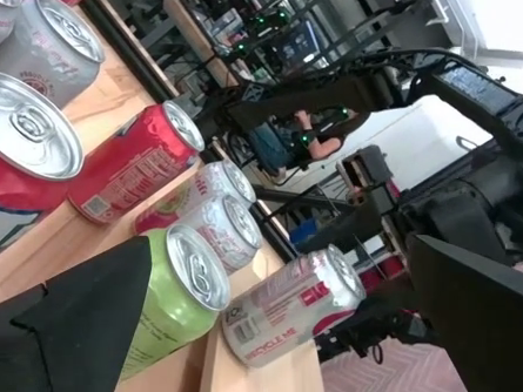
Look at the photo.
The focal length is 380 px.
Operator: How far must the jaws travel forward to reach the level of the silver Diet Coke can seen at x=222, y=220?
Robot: 179 millimeters.
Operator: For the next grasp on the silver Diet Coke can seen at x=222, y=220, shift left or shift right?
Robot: Left.
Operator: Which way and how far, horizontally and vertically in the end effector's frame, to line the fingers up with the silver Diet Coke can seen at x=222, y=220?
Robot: Left by 29 millimeters, down by 73 millimeters.
